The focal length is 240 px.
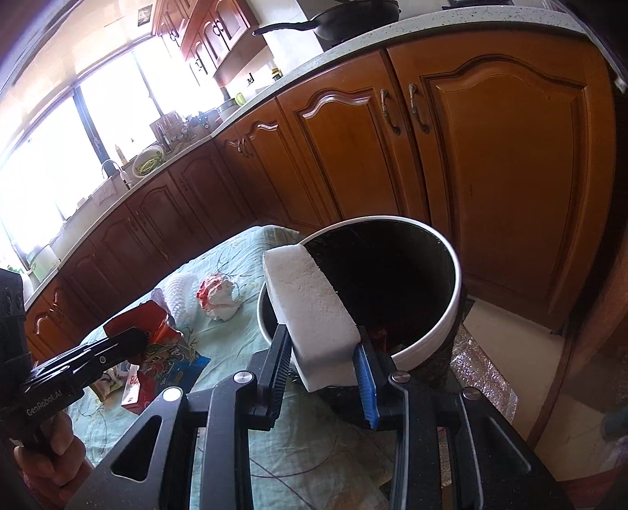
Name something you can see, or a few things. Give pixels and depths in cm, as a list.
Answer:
- white foam block [310, 298]: 12.2 cm
- round white-rimmed bin [451, 310]: 15.7 cm

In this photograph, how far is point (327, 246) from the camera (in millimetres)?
306

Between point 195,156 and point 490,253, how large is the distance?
162.0cm

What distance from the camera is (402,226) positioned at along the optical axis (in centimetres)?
26.7

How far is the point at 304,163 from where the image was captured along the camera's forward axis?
82.6cm

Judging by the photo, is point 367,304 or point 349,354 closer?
point 349,354

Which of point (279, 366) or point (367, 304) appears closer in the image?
point (279, 366)

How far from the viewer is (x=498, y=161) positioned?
1.098 ft

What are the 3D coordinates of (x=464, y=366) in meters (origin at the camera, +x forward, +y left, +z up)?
(0.362, -0.270, -0.180)

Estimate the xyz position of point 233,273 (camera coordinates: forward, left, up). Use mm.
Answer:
(374, 138, -7)

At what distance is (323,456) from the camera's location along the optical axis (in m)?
0.155

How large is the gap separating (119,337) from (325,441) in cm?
18.3

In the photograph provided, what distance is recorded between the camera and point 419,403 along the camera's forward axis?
0.211ft

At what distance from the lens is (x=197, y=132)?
1521 millimetres

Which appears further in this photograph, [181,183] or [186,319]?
[181,183]

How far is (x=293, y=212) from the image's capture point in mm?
1194

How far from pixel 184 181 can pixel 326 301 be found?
1.586 meters

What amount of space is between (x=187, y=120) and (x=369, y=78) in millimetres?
1724
